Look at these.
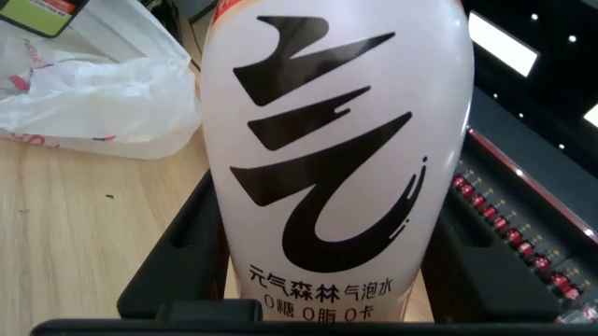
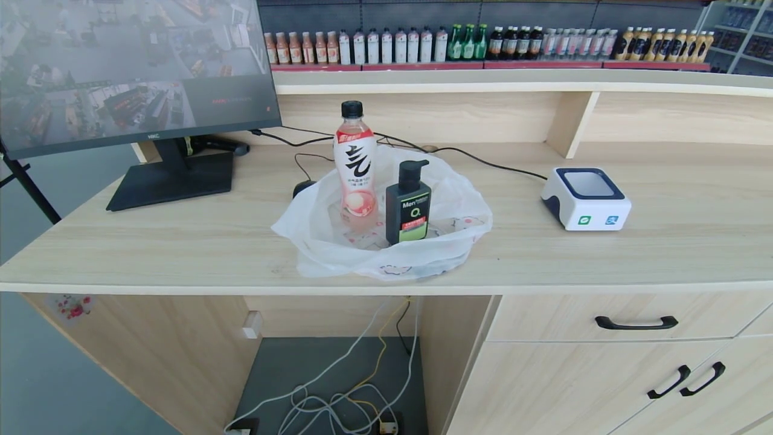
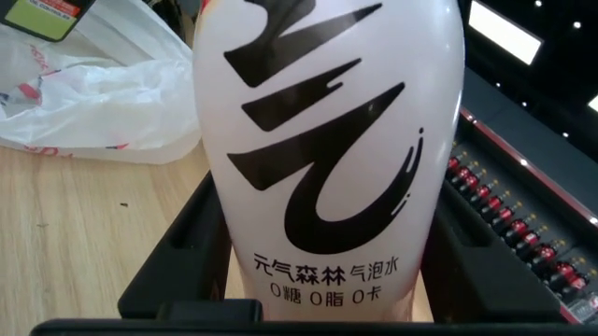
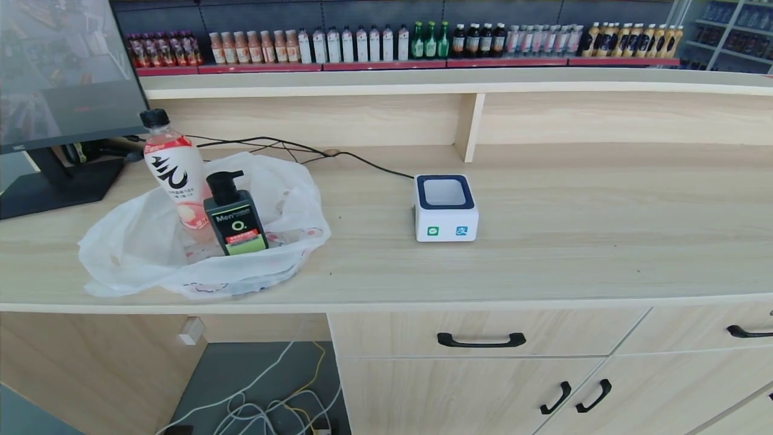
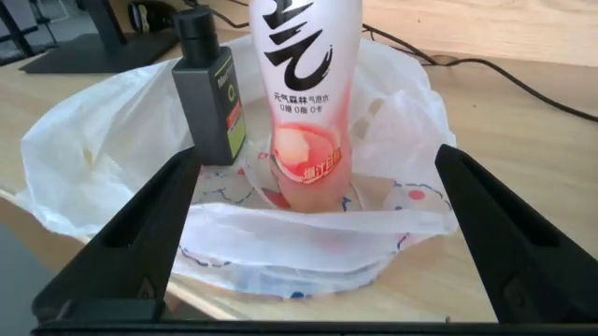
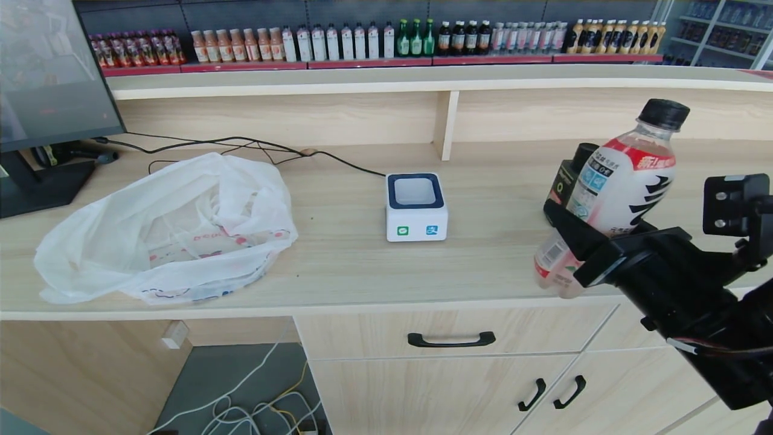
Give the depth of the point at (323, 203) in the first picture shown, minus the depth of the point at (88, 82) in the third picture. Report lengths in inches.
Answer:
-7.4 in
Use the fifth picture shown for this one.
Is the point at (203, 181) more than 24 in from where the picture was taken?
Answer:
nope
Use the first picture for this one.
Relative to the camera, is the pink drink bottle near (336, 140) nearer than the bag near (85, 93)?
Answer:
yep
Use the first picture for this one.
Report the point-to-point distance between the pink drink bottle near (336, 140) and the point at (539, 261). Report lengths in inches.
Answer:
69.7 in
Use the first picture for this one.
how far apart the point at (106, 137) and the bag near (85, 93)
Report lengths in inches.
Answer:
1.4 in
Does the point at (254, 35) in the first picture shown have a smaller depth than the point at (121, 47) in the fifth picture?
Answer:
yep
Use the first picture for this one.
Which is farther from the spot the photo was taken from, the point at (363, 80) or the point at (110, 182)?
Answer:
the point at (110, 182)
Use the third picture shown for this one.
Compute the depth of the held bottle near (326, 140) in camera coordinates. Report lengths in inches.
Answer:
2.5 in
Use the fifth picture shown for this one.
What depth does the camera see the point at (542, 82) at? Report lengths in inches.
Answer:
13.9 in
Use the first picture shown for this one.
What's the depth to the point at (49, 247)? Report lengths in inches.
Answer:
6.2 in
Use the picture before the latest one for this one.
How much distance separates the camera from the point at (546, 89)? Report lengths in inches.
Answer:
13.5 in
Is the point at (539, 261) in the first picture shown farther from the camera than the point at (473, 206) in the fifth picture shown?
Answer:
yep
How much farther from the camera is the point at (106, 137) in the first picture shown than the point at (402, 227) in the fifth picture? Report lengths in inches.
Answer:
2.1 in
